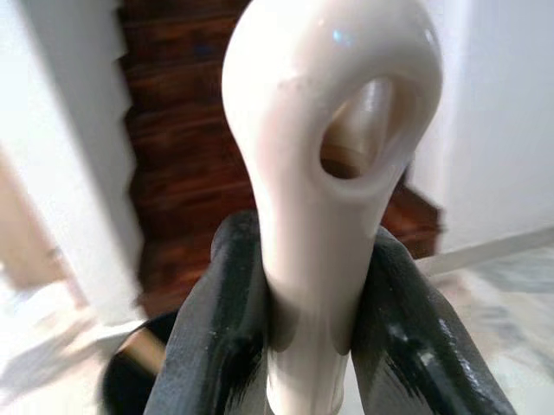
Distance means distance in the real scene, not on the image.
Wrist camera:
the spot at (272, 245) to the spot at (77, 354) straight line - 1279 millimeters
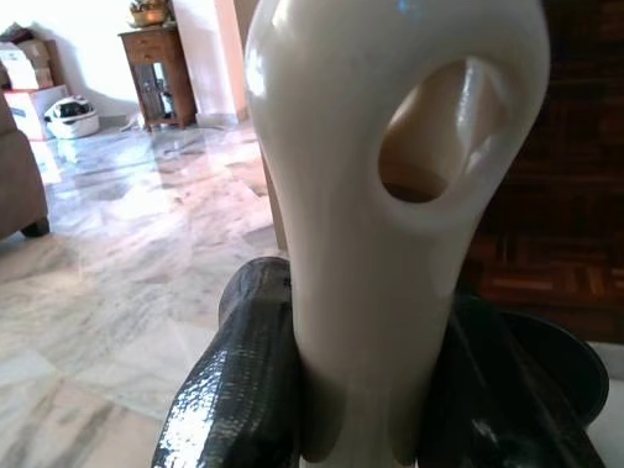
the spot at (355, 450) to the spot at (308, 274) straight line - 31 millimeters
